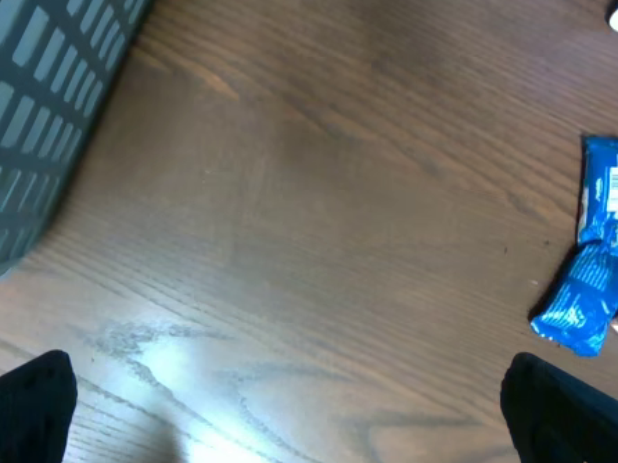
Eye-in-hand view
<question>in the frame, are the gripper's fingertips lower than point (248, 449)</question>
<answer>No.</answer>
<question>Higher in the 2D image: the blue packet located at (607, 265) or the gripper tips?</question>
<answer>The blue packet located at (607, 265).</answer>
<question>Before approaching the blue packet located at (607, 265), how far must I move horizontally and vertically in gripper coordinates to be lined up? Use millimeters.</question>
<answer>Right 266 millimeters and down 124 millimeters.</answer>
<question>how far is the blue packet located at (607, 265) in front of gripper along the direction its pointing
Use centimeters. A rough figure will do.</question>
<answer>About 24 centimeters.</answer>
